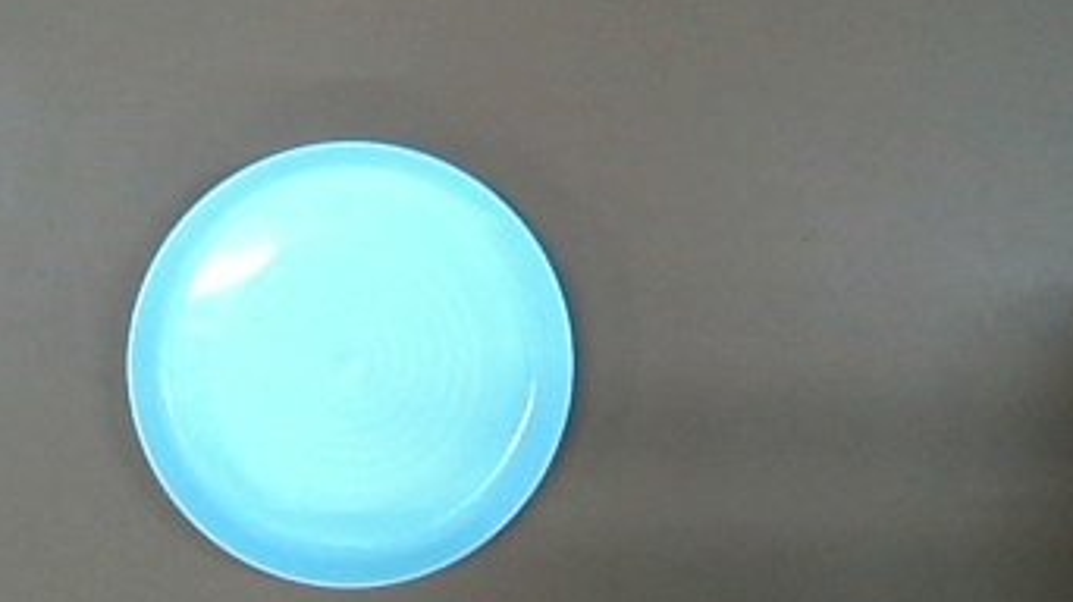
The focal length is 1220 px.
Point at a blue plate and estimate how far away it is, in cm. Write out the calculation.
Location: (349, 327)
Endpoints: (130, 363), (572, 363)
Size in the image = 572 − 130 = 442 px
Actual size ≈ 18.5 cm
Depth = focal length × actual size / size in the image = 1220 × 18.5 / 442 = 51.1 cm
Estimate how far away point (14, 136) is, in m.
0.525
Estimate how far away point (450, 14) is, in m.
0.531
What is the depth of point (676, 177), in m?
0.531
